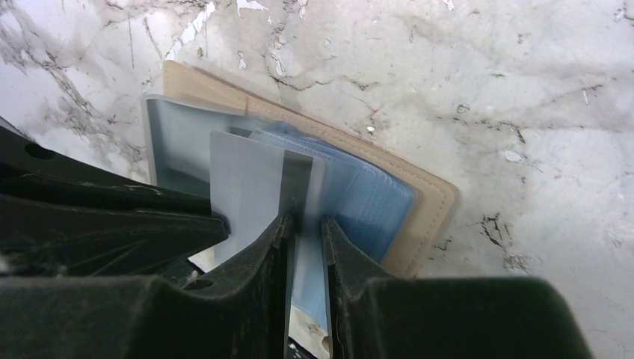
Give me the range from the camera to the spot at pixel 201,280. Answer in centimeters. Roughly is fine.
8 centimeters
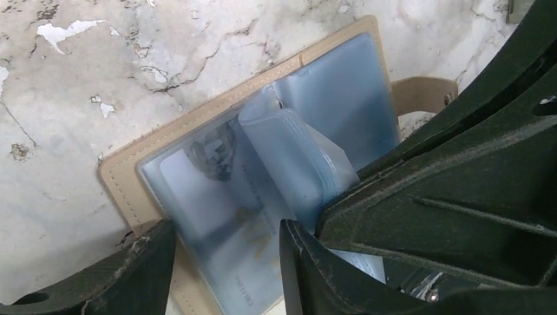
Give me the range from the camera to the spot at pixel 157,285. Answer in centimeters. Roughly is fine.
11 centimeters
